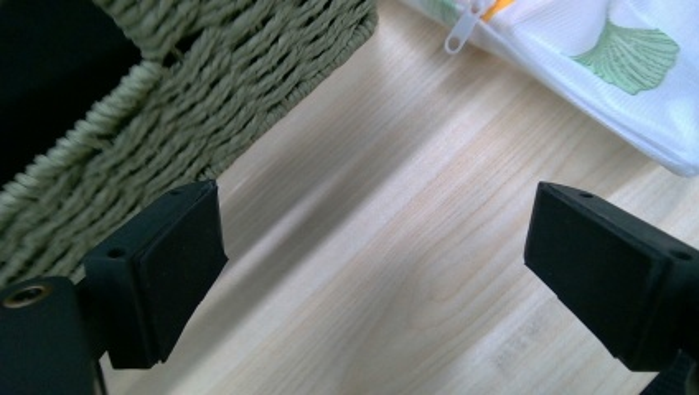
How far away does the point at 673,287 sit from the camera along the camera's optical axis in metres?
0.063

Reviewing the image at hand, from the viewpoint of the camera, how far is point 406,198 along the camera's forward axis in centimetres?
16.2

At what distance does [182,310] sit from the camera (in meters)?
0.078

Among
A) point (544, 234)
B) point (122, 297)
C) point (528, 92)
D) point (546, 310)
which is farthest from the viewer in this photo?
point (528, 92)

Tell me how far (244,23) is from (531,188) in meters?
0.132

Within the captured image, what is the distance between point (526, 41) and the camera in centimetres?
15.0

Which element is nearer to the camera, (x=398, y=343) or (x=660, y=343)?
(x=660, y=343)

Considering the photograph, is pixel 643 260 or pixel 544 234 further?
pixel 544 234

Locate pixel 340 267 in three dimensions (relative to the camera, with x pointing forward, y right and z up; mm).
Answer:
(159, -4, -31)

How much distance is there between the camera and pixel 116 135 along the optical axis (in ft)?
0.366

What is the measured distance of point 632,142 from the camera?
0.476ft

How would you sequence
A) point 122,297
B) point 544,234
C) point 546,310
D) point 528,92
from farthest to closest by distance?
point 528,92 > point 546,310 > point 544,234 > point 122,297

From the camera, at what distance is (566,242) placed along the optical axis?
86mm

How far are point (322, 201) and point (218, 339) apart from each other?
77 mm

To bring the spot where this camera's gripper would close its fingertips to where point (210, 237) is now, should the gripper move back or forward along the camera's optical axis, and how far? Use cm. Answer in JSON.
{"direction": "back", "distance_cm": 2.2}

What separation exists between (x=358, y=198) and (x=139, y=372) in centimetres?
12.6

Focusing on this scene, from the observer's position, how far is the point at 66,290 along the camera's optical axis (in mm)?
61

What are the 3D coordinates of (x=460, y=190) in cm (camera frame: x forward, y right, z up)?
(16.0, 5.0, 0.3)

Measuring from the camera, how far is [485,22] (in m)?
0.149

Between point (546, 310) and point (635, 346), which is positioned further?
point (546, 310)

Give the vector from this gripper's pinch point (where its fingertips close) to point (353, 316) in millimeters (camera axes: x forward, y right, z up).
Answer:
(41, -8, -44)

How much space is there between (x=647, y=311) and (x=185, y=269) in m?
0.093

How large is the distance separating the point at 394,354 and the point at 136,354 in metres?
0.107

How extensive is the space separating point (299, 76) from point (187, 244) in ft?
0.337

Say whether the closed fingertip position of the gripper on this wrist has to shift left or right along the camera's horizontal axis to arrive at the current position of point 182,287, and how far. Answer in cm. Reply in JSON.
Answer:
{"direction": "left", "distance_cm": 4.6}

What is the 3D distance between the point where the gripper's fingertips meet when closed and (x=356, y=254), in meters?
0.050

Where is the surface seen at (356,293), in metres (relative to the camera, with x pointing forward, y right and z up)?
(0.156, 0.003, -0.042)
